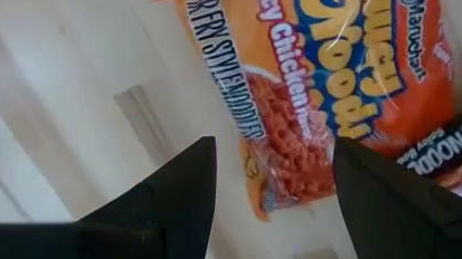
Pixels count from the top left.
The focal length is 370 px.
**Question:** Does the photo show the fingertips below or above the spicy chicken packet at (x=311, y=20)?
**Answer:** In the photo, the fingertips are below the spicy chicken packet at (x=311, y=20).

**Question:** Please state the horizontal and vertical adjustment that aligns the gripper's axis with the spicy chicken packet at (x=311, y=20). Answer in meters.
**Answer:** The alignment correction needed for the spicy chicken packet at (x=311, y=20) in gripper coordinates is 0.017 m to the right and 0.030 m up.

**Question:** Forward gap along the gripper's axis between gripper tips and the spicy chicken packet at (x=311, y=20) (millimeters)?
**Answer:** For the fingertips to be even with the spicy chicken packet at (x=311, y=20), the arm must advance 55 mm.

